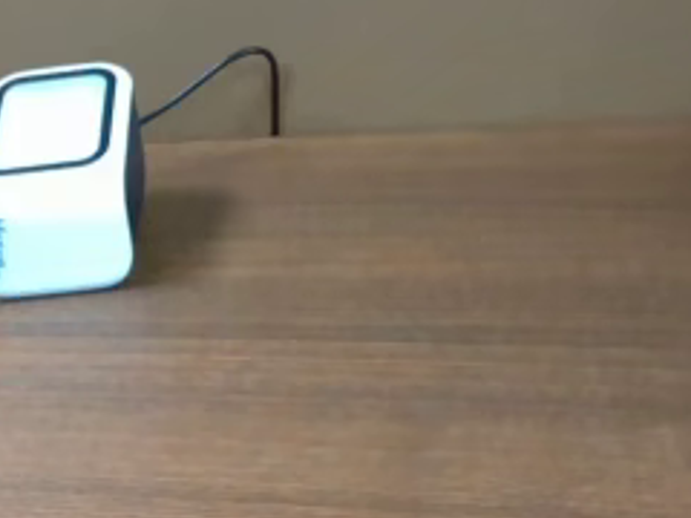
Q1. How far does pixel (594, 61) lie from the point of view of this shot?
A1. Its depth is about 59.6 centimeters.

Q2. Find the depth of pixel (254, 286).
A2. Its depth is about 48.5 centimeters.

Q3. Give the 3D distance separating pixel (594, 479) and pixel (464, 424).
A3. About 5.5 centimeters.

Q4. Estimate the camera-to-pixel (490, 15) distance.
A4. I'd estimate 58.6 centimeters.

